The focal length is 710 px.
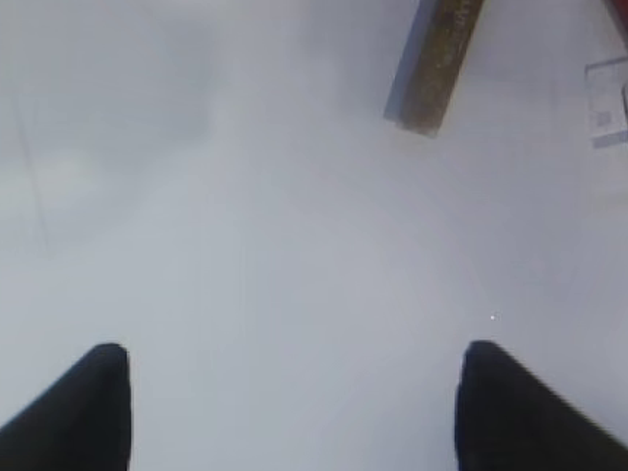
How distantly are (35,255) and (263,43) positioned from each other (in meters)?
0.101

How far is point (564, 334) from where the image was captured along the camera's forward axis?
27.3 cm

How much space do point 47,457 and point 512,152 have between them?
0.204m

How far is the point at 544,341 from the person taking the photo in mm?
273

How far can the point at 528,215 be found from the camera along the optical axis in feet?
0.851

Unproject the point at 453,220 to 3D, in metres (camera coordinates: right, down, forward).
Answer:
(0.049, -0.005, 0.255)

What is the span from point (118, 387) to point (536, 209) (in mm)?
188

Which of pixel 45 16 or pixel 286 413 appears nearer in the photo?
pixel 45 16

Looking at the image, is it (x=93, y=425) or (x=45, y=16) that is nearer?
(x=93, y=425)

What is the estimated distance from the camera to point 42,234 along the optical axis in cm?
23.0

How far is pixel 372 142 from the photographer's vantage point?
0.796 ft

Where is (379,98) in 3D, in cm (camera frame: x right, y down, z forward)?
(2.2, -4.6, 23.9)

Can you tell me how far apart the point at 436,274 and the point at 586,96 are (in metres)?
0.080

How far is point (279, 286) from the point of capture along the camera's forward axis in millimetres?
249

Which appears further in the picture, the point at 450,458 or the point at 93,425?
the point at 450,458

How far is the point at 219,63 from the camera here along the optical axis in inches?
8.93

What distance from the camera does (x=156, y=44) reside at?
22.2 cm

